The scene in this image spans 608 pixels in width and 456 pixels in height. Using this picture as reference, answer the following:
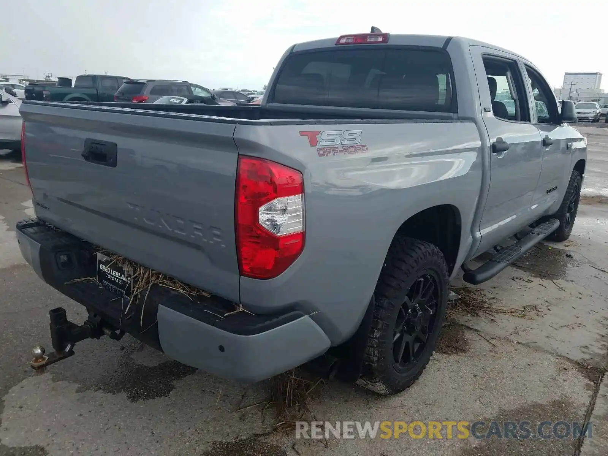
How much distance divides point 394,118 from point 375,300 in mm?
1433

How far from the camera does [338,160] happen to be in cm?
199

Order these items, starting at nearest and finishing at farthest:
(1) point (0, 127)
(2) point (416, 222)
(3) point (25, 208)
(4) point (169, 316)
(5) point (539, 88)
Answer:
(4) point (169, 316), (2) point (416, 222), (5) point (539, 88), (3) point (25, 208), (1) point (0, 127)

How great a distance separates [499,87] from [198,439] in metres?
3.23

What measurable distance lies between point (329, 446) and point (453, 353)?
1.29m

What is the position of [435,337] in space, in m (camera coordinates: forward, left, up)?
(3.01, -0.81, -0.68)

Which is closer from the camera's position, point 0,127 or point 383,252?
point 383,252

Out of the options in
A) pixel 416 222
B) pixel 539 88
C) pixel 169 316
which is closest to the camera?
pixel 169 316

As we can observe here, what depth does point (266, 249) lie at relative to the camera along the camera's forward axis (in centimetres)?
183

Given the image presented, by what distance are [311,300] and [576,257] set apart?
4610 mm

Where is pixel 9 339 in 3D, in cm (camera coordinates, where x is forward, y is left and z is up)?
(320, 194, -73)

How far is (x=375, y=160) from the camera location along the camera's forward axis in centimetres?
218

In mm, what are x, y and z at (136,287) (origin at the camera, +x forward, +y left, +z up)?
(2254, 776, -273)

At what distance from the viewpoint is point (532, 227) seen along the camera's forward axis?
517 cm

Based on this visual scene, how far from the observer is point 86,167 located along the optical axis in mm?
2402

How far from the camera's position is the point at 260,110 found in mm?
4012

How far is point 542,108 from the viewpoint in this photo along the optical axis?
4668 mm

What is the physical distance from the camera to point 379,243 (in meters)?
2.21

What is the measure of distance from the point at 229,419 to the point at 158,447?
38 centimetres

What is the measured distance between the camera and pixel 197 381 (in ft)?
9.44

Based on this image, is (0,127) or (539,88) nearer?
(539,88)

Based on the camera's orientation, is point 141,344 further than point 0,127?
No

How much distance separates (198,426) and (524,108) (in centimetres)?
343
